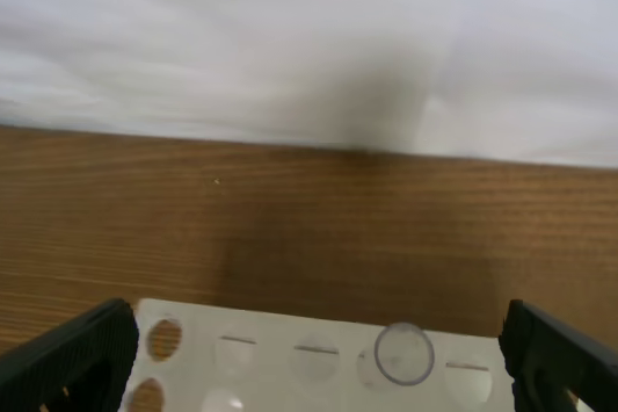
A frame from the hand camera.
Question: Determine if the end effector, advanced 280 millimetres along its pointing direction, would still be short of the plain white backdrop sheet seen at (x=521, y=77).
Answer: no

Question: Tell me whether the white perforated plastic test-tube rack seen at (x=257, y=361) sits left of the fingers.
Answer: yes

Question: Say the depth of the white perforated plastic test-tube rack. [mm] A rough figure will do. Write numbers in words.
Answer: one hundred forty-eight millimetres

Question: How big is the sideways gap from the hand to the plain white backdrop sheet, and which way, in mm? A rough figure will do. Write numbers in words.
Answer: right: one hundred seven millimetres

